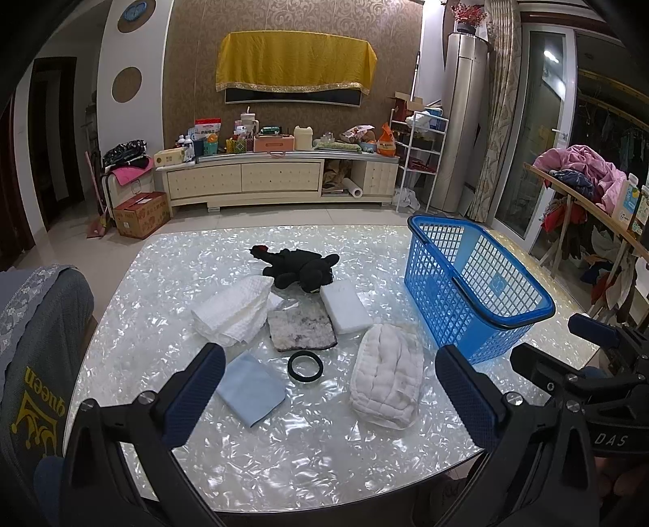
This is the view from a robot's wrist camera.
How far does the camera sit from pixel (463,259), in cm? 46.6 centimeters
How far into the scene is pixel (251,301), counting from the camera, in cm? 34.4 centimeters
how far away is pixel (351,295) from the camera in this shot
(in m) 0.397 meters
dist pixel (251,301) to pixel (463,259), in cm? 41.9 centimeters
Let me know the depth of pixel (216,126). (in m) 1.349 meters
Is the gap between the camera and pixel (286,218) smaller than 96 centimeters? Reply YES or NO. NO
